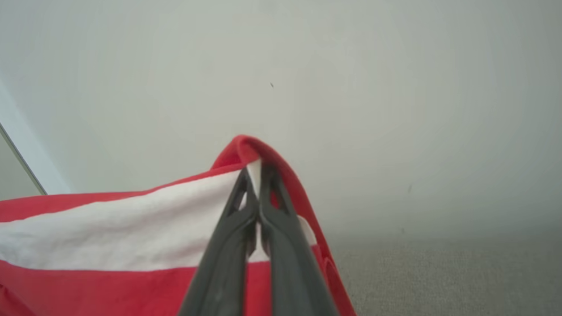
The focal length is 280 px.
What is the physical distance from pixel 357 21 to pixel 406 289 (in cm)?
29.6

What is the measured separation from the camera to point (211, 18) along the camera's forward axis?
367 millimetres

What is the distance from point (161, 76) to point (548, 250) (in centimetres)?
51.3

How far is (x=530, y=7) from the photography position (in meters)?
0.288

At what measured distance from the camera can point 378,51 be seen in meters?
0.341

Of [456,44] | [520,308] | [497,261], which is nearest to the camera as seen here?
[520,308]

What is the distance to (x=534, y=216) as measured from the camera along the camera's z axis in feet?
1.027

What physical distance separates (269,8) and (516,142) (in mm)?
349

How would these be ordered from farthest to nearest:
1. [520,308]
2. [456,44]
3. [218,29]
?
[218,29]
[456,44]
[520,308]

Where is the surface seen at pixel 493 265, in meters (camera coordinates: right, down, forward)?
(0.201, 0.102, 0.273)

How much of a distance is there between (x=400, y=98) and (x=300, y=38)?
149mm

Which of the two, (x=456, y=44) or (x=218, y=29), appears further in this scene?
(x=218, y=29)

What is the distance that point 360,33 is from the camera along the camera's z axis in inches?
13.19

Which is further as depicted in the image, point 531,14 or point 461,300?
point 531,14

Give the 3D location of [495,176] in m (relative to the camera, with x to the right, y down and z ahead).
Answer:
(0.282, 0.024, 0.376)

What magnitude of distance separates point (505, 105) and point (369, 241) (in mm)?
229

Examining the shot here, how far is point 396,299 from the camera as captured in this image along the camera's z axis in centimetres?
27.1

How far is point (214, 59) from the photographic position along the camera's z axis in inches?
15.34

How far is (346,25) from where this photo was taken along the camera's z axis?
0.334 m

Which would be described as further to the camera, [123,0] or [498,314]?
[123,0]

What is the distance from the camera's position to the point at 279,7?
34.2 cm

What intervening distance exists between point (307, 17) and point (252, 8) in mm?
74

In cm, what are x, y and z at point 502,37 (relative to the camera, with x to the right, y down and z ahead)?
(24.5, -13.3, 30.6)
